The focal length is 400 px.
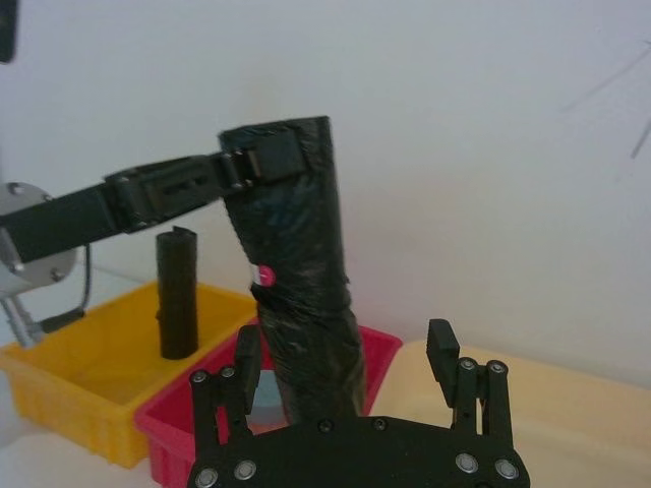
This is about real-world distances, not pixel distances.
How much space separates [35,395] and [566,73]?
59.0 cm

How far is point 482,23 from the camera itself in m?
0.41

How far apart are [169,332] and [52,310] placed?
0.23 m

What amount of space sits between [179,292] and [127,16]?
0.39 metres

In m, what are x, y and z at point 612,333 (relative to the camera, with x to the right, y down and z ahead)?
(0.323, 0.102, 0.448)

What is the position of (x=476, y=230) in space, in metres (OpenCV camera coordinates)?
(0.174, -0.016, 0.466)

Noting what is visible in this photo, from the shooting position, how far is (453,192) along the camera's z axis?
1.518ft

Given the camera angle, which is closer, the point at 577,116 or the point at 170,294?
the point at 577,116

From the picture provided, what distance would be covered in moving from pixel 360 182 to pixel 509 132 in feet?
0.57

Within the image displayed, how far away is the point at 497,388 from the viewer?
13.8cm

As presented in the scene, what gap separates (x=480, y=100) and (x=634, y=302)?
0.28m

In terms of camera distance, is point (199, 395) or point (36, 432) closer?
point (199, 395)

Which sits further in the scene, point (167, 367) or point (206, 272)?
point (206, 272)

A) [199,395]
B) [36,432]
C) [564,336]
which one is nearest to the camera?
[199,395]

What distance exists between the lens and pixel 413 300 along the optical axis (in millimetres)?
516

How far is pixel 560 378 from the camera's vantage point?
0.42m

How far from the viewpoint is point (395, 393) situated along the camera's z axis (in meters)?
0.45

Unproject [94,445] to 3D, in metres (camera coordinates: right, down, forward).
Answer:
(-0.207, 0.179, 0.351)

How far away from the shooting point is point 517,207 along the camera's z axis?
44.4cm

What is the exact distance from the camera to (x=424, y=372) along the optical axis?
467 millimetres

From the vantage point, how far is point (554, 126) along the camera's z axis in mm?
410

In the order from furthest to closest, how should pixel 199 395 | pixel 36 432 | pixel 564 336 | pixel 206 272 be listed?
pixel 206 272
pixel 564 336
pixel 36 432
pixel 199 395

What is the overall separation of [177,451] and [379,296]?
0.31 m
